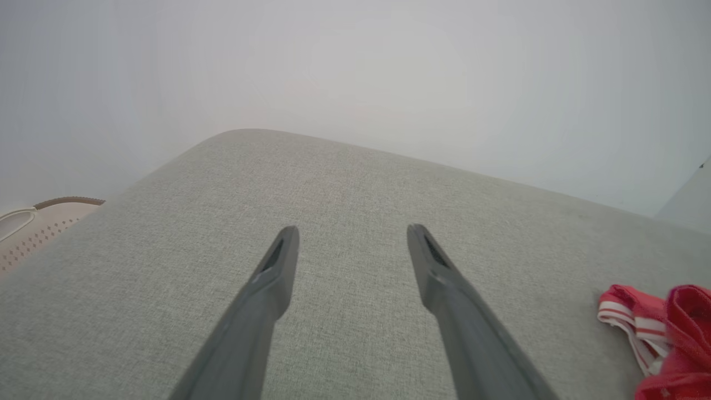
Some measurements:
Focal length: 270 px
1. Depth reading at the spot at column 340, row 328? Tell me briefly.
Roughly 19.8 centimetres.
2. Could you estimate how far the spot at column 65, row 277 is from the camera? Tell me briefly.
Estimated at 20.1 centimetres.
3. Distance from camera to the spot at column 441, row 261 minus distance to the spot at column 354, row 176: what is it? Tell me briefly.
-29.5 centimetres, approximately.
